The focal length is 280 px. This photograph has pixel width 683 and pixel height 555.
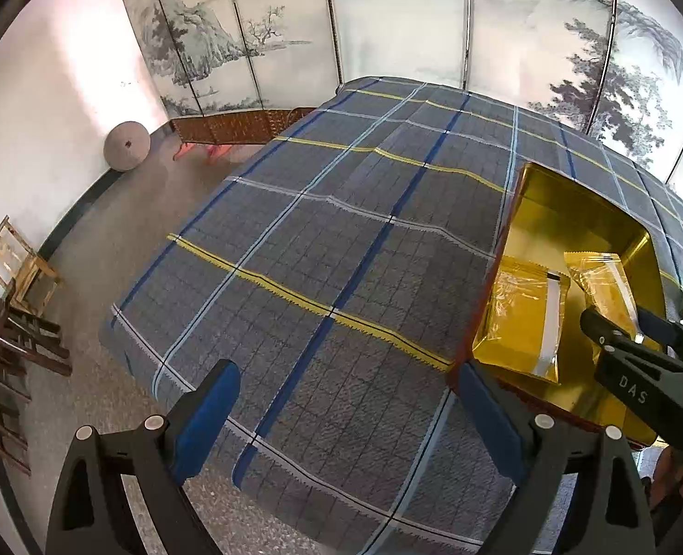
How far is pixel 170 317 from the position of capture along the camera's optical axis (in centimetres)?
22.5

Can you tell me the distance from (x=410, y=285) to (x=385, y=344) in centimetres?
5.3

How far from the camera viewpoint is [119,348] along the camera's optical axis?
0.21 meters

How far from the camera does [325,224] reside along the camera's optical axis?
10.53 inches

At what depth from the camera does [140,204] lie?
5.099 feet

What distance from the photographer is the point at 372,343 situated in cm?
19.4

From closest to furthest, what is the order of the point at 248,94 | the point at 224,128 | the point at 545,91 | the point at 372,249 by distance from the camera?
the point at 372,249 → the point at 545,91 → the point at 248,94 → the point at 224,128

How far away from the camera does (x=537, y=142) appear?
0.34 m

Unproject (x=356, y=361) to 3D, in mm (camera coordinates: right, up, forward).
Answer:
(10, -57, 188)

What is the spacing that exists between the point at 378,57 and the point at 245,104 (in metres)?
0.81

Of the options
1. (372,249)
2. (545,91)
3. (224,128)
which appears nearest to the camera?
(372,249)

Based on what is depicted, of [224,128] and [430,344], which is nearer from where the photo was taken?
[430,344]

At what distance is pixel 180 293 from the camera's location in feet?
0.79

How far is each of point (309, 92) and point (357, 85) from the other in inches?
29.36

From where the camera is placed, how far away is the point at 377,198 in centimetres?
28.2

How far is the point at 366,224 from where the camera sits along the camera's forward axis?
10.30 inches

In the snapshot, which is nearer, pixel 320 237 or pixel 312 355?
pixel 312 355

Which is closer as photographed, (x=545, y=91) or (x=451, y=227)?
(x=451, y=227)

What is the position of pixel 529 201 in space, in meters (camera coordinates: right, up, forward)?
(0.208, 0.086, 0.258)

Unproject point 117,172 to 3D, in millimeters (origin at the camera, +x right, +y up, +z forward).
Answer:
(-2072, 980, 1882)

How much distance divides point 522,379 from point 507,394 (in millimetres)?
118

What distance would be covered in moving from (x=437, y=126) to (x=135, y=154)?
8.644 ft

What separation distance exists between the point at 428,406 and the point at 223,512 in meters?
0.83
